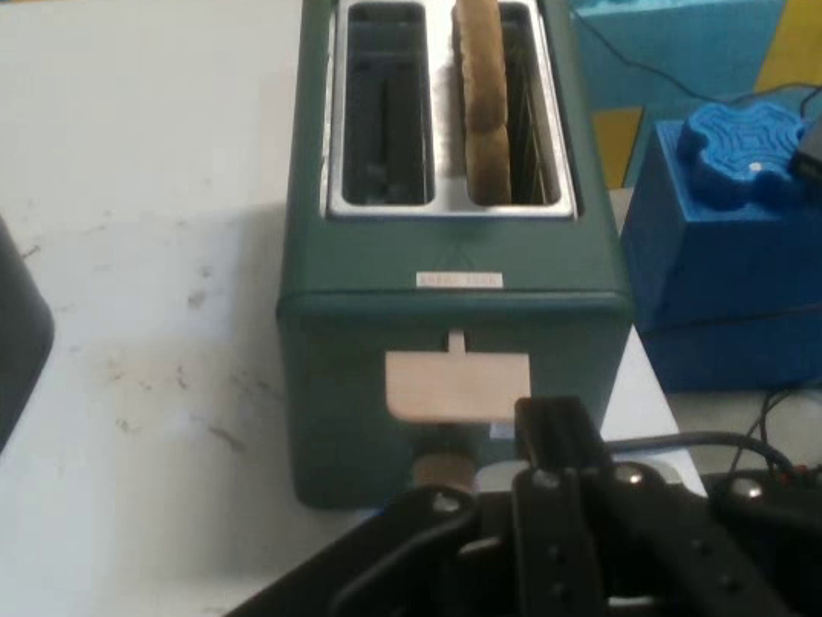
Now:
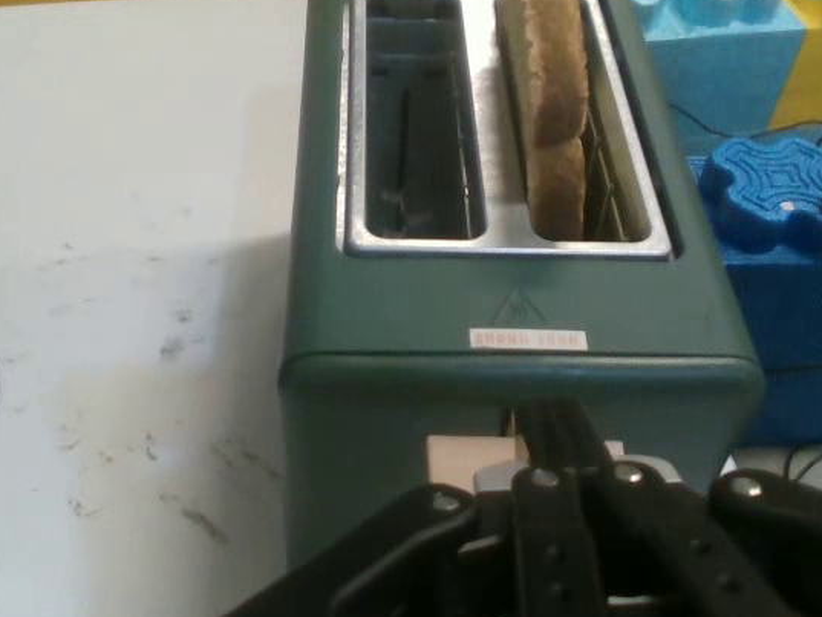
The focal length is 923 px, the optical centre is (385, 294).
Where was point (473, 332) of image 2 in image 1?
[419, 275]
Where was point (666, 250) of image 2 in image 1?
[571, 211]
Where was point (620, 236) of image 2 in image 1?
[543, 200]
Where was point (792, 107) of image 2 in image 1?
[775, 71]
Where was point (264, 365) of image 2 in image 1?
[273, 311]
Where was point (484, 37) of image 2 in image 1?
[442, 40]
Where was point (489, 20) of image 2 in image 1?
[447, 25]
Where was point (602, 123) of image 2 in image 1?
[534, 110]
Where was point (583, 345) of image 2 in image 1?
[500, 283]
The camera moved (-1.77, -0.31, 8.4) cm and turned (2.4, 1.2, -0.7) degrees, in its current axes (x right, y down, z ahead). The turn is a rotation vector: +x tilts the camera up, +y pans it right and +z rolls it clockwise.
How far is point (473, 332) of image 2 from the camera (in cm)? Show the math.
Match in image 1: (419, 275)
Lens distortion: small
With the camera's turn undone = (419, 275) rotated by (-2.4, -1.2, 0.7) degrees = (400, 314)
Parallax in x = 400 - 473 = -73 px
Pixels from centre = 400 - 385 = 15 px
Depth = (focal length · move right - pixels from centre · move ahead) / parallax = (923 · (-1.77) - 15 · 8.4) / (-73) = (-1633.71 - 126) / (-73) = -1759.71 / (-73) = 24.1 cm
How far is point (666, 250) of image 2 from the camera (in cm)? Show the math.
Match in image 1: (571, 211)
Lens distortion: small
With the camera's turn undone = (571, 211) rotated by (-2.4, -1.2, 0.7) degrees = (551, 252)
Parallax in x = 551 - 666 = -115 px
Pixels from centre = 551 - 385 = 166 px
Depth = (focal length · move right - pixels from centre · move ahead) / parallax = (923 · (-1.77) - 166 · 8.4) / (-115) = (-1633.71 - 1394.4) / (-115) = -3028.11 / (-115) = 26.3 cm
